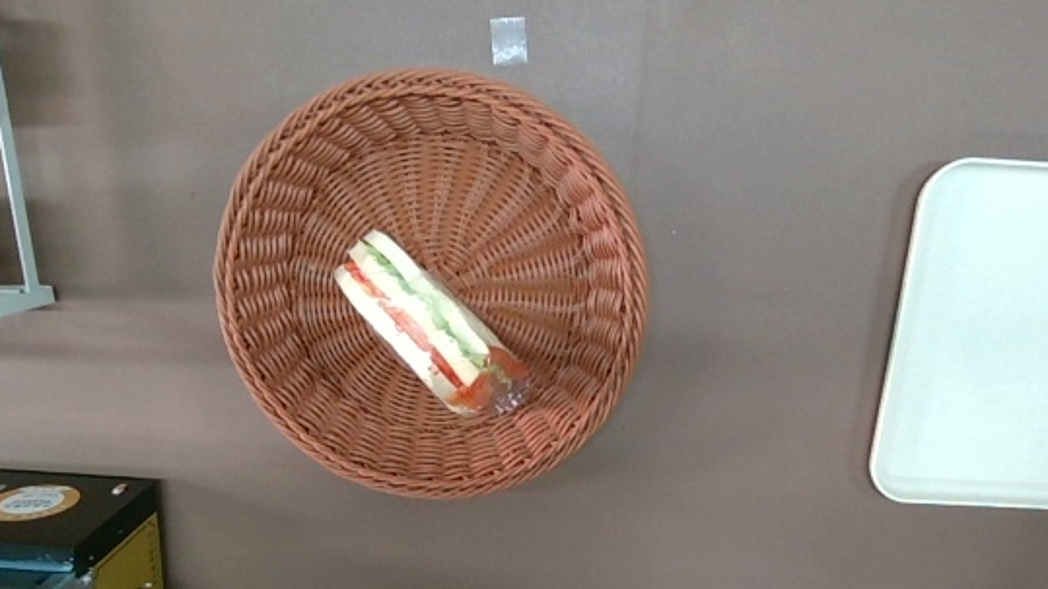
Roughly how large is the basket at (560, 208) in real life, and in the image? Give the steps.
Actual size ≈ 29.3 cm
Opposite edges: (214, 284), (646, 284)
Size in pixels = 646 - 214 = 432 px
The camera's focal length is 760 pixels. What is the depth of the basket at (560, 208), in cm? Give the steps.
Distance = focal length × actual size / size in pixels = 760 × 29.3 / 432 = 51.5 cm
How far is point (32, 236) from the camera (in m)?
0.56
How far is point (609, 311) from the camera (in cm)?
53.0
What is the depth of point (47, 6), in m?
0.52
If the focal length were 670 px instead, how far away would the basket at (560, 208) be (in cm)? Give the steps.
Distance = focal length × actual size / size in pixels = 670 × 29.3 / 432 = 45.4 cm
